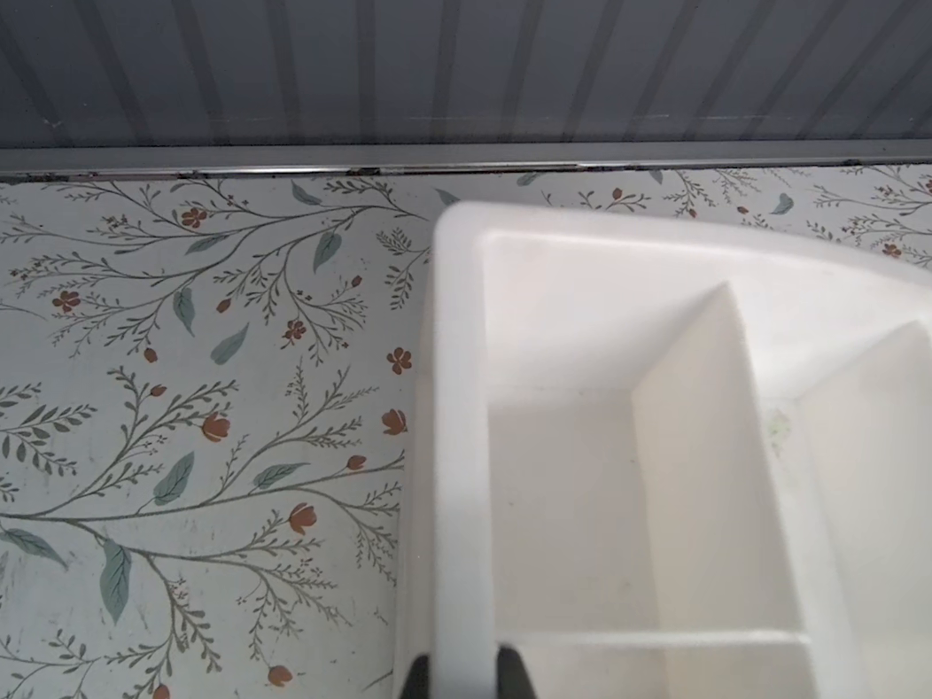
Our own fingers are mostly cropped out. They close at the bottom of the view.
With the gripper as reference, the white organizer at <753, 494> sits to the right.
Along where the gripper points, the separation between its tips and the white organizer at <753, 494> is 49 millimeters.
